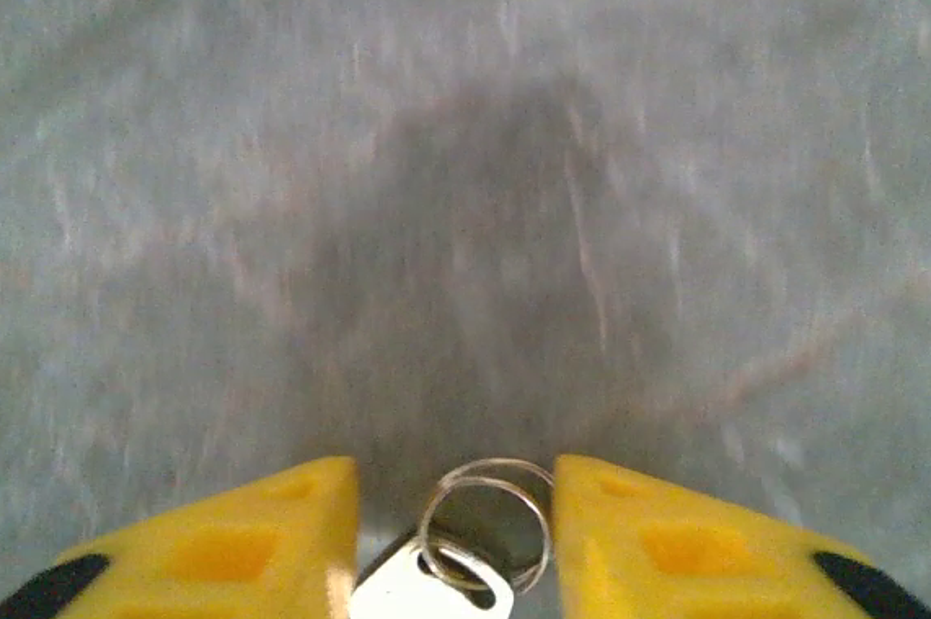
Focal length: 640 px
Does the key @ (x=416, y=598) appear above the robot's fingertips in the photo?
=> no
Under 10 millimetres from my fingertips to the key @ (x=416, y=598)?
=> no
